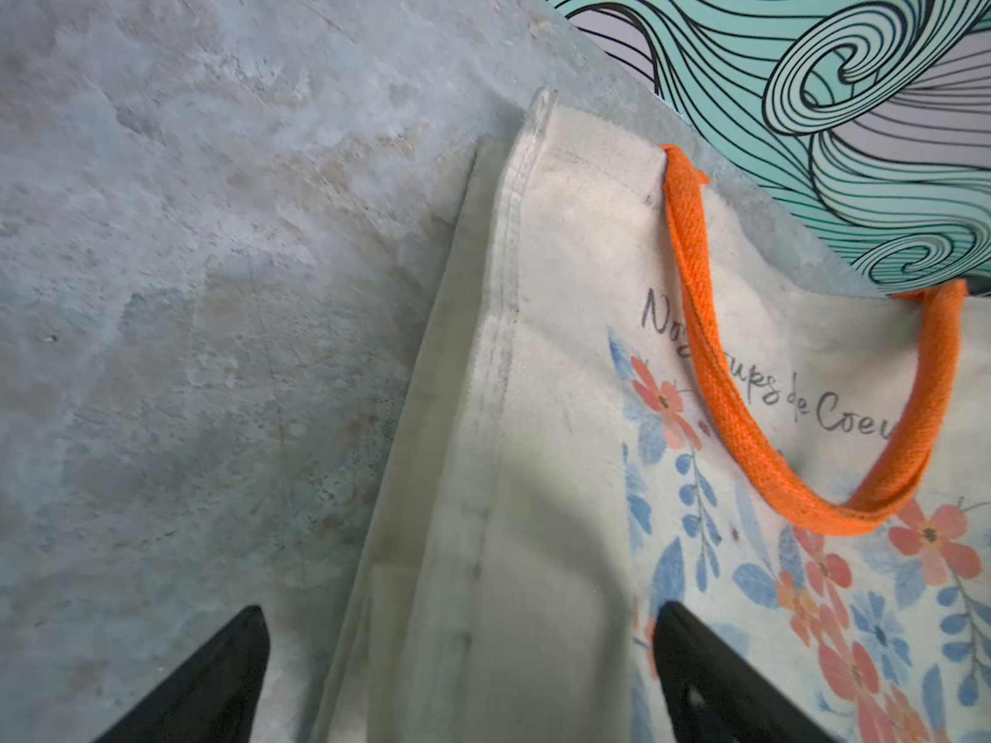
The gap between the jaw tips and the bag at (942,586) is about 0.270 m.
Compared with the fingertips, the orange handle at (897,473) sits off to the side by 0.200 m to the right.
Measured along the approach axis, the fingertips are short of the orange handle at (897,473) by 0.089 m.
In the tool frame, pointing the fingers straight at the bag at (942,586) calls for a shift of 0.241 m to the right and 0.094 m down.
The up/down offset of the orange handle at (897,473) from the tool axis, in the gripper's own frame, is 0.035 m down.
